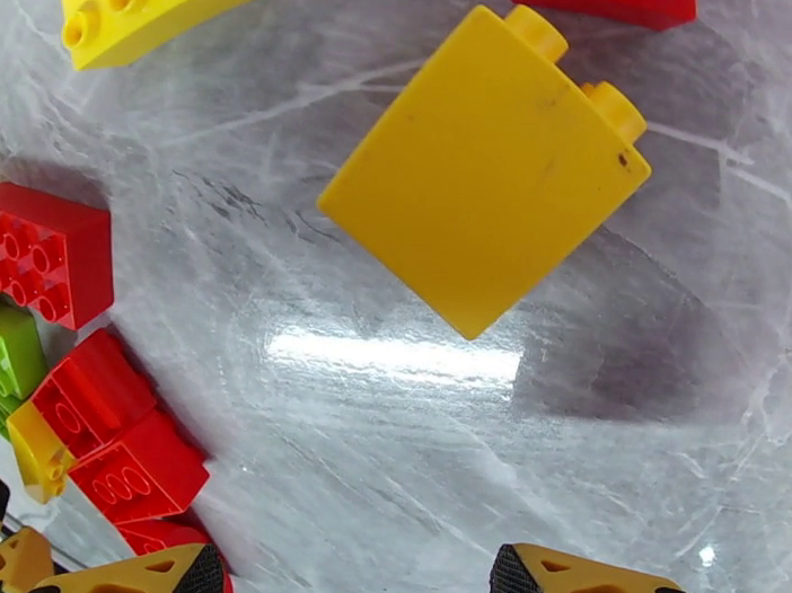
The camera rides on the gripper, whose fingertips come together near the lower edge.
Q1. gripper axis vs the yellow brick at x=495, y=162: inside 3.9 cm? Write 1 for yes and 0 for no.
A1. 0

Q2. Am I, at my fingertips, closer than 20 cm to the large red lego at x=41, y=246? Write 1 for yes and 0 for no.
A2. 1

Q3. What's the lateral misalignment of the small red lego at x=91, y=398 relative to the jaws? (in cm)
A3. Left: 8.7 cm

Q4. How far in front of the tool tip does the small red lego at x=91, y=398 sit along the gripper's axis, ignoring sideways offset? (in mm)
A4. 53 mm

